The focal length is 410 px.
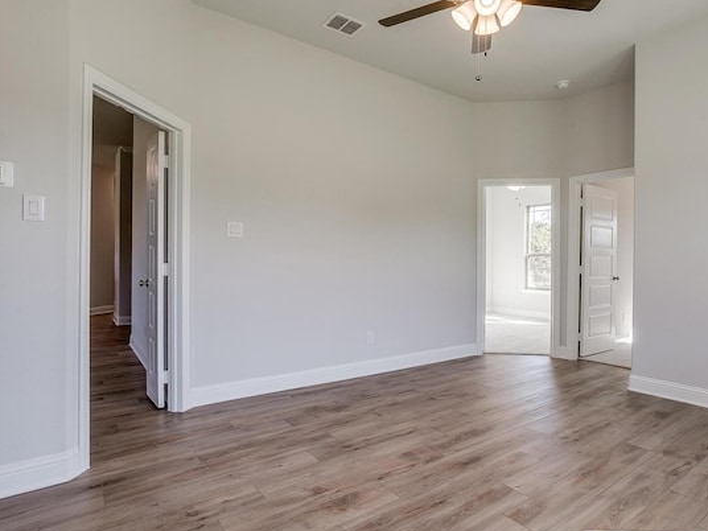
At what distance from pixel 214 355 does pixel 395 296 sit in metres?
1.92

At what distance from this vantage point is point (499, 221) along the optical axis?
8.95 metres

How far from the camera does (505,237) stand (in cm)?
885

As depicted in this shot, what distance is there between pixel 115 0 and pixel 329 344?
3006 mm

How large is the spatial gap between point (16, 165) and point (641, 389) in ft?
15.7

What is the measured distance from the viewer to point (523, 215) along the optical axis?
27.9 ft

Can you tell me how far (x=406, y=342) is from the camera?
4.51 meters

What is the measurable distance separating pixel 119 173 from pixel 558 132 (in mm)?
6933

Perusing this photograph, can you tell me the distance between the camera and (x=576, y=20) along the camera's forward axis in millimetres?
3189

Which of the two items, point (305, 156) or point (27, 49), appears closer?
point (27, 49)

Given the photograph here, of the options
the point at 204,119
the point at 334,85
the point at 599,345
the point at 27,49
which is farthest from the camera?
the point at 599,345

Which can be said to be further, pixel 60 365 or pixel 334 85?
pixel 334 85

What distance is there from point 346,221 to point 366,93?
1363 millimetres

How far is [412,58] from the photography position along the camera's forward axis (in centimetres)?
401

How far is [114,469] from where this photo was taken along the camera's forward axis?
239 centimetres

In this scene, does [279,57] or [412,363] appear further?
[412,363]

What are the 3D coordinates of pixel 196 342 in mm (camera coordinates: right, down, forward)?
(-1228, 604, 3309)

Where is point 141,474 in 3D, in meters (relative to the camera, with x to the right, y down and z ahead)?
(-1.15, 1.14, 2.33)

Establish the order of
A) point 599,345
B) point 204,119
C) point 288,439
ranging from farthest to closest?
point 599,345
point 204,119
point 288,439

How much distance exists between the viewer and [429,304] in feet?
15.4

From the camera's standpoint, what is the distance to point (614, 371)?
4.25 m

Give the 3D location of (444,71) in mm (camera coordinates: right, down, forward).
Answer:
(965, -2050, 4264)

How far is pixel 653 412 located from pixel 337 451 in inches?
98.6
